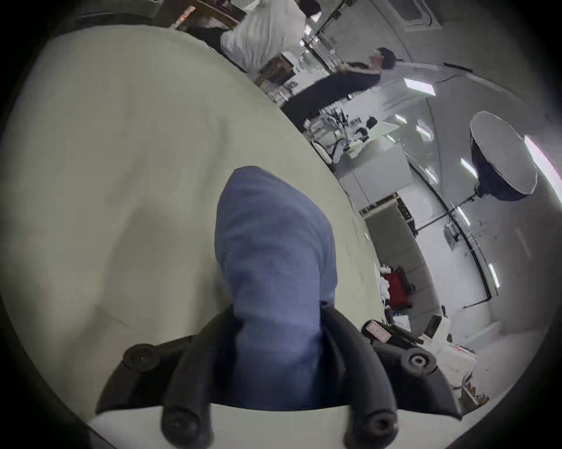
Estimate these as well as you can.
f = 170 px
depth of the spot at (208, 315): 0.114 metres
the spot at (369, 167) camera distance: 2.945 metres
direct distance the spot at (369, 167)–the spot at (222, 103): 3.387 metres
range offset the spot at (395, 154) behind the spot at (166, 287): 2.534 metres
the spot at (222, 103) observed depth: 0.300 metres
